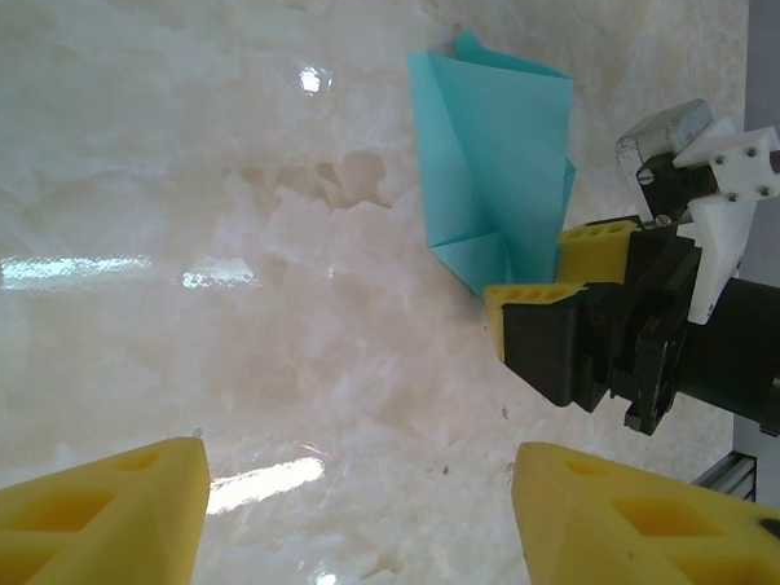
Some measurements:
**If you want to line up with the paper seen at (489, 158), is it a left or a right move?**
right

**Is the gripper going to be short of the paper seen at (489, 158) even after moving 410 mm in the direction it points?**
no

